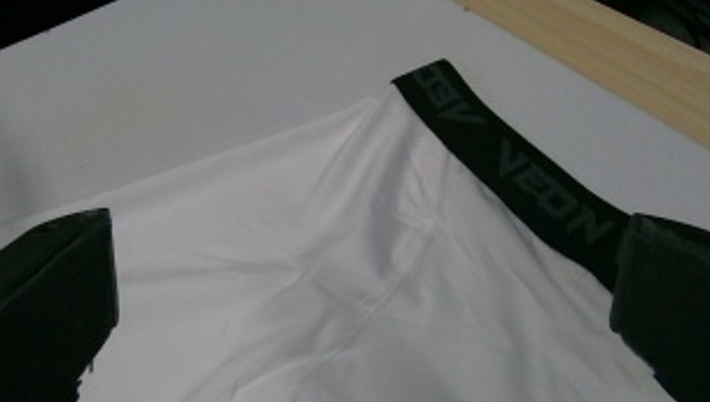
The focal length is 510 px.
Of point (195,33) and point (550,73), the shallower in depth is point (550,73).
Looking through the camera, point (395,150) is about 274 mm away.
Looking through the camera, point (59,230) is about 74 mm away.
